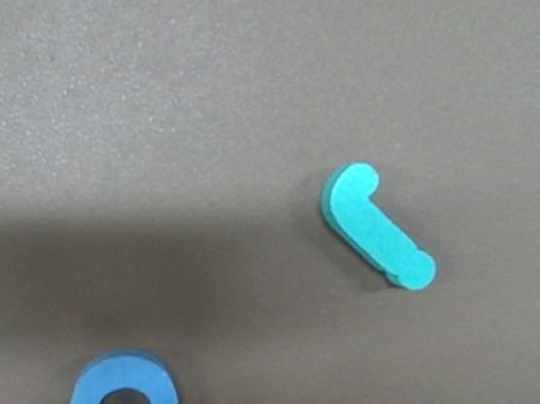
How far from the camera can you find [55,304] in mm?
150

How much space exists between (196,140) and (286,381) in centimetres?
6.0

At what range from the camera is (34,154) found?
147 millimetres

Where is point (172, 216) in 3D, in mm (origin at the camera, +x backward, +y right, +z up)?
(-155, -23, -3)

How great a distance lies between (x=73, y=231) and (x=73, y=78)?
35 millimetres

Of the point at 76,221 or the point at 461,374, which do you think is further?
the point at 461,374

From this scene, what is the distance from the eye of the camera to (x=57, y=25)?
0.484ft

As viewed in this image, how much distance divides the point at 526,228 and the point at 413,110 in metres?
0.04

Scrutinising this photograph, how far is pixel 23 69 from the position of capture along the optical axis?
0.479ft

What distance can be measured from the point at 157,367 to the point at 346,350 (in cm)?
4.6

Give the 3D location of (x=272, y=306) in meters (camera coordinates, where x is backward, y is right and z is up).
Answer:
(-0.162, 0.000, -0.024)

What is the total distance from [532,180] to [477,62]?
32 mm

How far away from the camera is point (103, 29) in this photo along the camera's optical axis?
0.492 ft

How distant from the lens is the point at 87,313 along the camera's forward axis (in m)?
0.15

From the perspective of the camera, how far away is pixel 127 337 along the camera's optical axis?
154 millimetres

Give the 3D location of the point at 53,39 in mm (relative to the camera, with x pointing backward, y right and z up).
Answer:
(-147, -48, 36)

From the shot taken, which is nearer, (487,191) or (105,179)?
(105,179)

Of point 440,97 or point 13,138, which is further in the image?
point 440,97

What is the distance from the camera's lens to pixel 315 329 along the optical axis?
0.16m

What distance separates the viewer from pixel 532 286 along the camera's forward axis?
6.99 inches

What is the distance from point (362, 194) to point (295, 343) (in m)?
0.04
